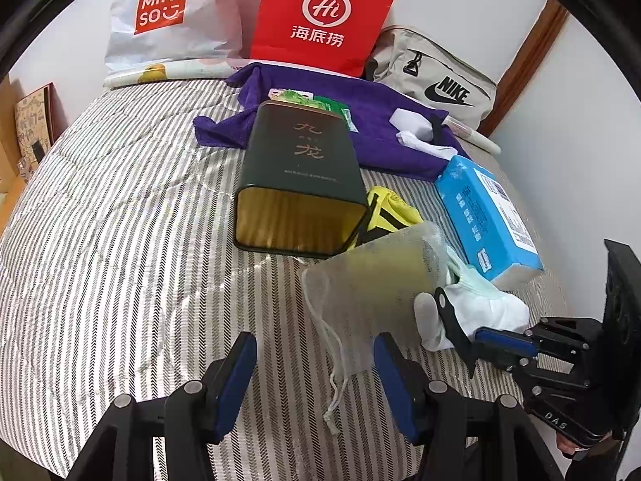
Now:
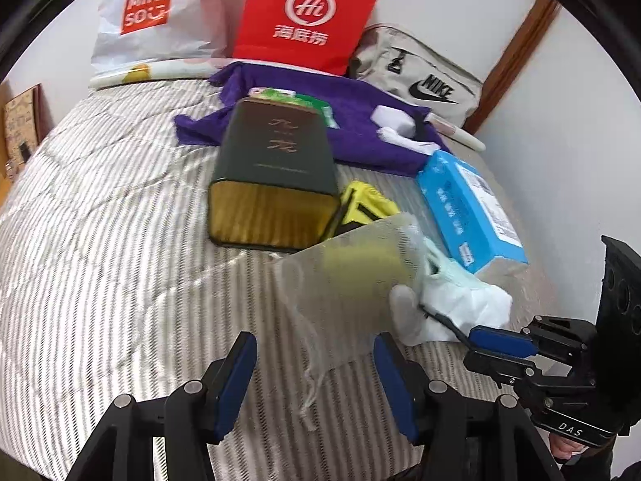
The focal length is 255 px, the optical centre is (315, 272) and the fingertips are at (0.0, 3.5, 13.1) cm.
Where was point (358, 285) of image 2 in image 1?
[383, 293]
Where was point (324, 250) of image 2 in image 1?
[350, 258]
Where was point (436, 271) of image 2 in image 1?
[457, 281]
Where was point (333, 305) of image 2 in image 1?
[357, 312]
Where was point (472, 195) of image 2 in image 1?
[490, 202]
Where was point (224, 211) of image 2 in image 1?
[249, 216]
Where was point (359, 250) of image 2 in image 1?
[384, 259]
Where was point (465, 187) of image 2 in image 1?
[483, 193]
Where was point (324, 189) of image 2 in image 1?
[352, 198]
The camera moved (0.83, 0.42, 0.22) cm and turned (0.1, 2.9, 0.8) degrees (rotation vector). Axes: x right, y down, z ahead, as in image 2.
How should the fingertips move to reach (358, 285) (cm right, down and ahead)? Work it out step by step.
In image 1: (383, 293)
Lens distortion: too large to triangulate
Depth by eye ≈ 16.7 cm
Right of the camera = (x - centre x) · depth / focal length = (358 - 315) · 16.7 / 255 = 2.8 cm
Down from the camera = (y - centre y) · depth / focal length = (285 - 272) · 16.7 / 255 = 0.9 cm
From the fingertips = (right, down, depth) - fingertips = (2.8, 0.9, 16.7) - (0.0, 3.5, 13.1) = (2.8, -2.6, 3.6) cm
Between the fingers? no
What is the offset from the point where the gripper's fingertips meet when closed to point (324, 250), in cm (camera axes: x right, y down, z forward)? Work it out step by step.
In image 1: (350, 258)
Lens distortion: small
With the camera's turn undone = (350, 258) rotated by (-0.1, -2.9, -0.8) degrees = (337, 258)
Shift in x = 337 - 324 = 13 px
Pixels from centre = 337 - 315 = 22 px
Depth = (focal length · move right - pixels from centre · move ahead) / shift = (255 · 0.83 - 22 · 0.22) / 13 = (211.65 - 4.84) / 13 = 206.81 / 13 = 15.9 cm
Right of the camera = (x - centre x) · depth / focal length = (324 - 315) · 15.9 / 255 = 0.6 cm
Down from the camera = (y - centre y) · depth / focal length = (250 - 272) · 15.9 / 255 = -1.4 cm
From the fingertips = (right, down, depth) - fingertips = (0.6, -1.4, 15.9) - (0.0, 3.5, 13.1) = (0.6, -4.9, 2.8) cm
Between the fingers? no
